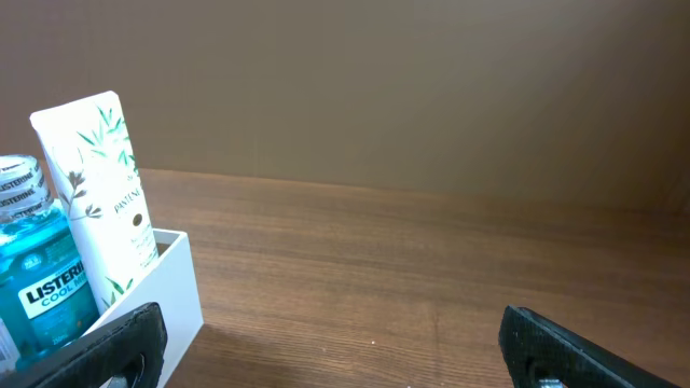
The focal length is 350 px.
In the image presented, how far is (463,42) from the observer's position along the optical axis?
0.514m

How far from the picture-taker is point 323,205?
562 mm

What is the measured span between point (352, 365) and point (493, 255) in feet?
0.834

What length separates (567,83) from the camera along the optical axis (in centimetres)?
52.4

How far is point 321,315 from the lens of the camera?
0.346m

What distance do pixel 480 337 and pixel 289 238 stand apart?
25.6cm

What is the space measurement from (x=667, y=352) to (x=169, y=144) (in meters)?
0.733

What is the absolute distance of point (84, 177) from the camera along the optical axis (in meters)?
0.208

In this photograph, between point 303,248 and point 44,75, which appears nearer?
point 303,248

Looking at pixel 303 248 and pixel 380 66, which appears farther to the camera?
pixel 380 66

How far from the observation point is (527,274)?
42.2cm

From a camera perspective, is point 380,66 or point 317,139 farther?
point 317,139

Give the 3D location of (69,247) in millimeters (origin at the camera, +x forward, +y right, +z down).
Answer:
(239, -188, 38)

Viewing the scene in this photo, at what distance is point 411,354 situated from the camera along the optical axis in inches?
12.19

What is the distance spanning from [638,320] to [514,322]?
0.390m

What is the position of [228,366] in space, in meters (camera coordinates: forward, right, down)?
(0.289, -0.095, 0.145)

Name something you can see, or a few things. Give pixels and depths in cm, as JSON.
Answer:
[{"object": "mouthwash", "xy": [42, 291], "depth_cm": 23.1}, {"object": "white tube", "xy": [102, 194], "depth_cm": 22.0}]

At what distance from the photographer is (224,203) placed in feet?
1.806
